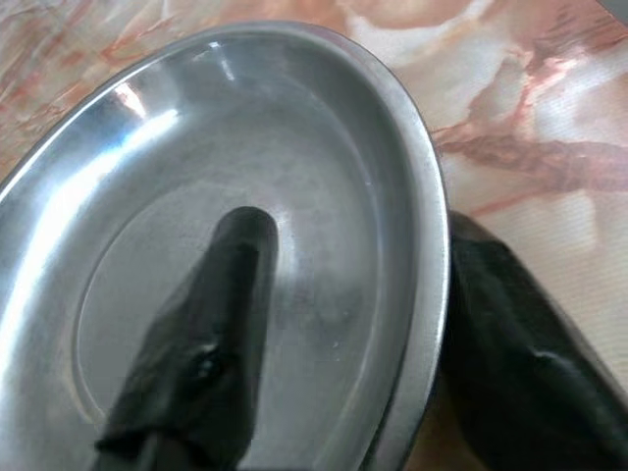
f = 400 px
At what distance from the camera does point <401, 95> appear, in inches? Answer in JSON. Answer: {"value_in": 3.7}
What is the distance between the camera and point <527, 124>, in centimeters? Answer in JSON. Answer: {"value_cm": 11.1}
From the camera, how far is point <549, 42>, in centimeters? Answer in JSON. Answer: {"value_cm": 12.0}
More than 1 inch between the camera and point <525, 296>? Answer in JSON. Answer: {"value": true}
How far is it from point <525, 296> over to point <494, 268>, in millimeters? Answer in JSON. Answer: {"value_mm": 7}
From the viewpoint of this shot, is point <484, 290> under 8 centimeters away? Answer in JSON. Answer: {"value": true}
